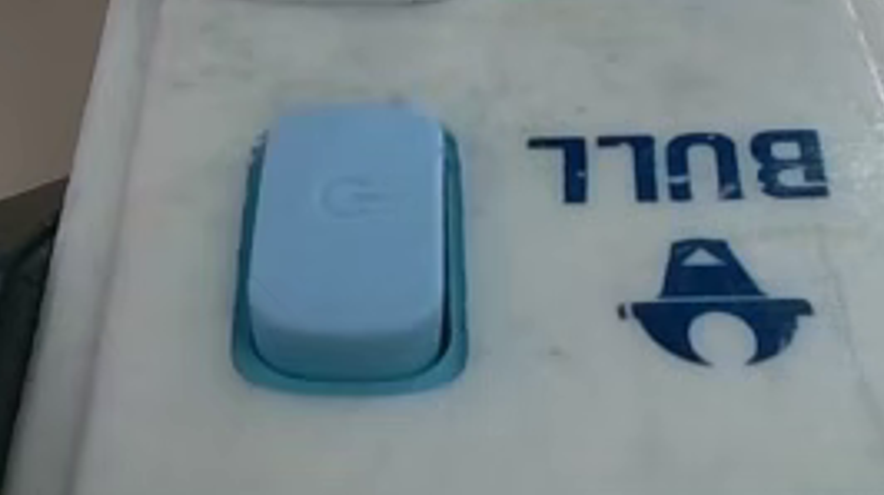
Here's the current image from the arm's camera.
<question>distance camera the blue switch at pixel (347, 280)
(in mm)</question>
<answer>73</answer>
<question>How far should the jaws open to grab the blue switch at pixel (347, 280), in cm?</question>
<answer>1.1</answer>
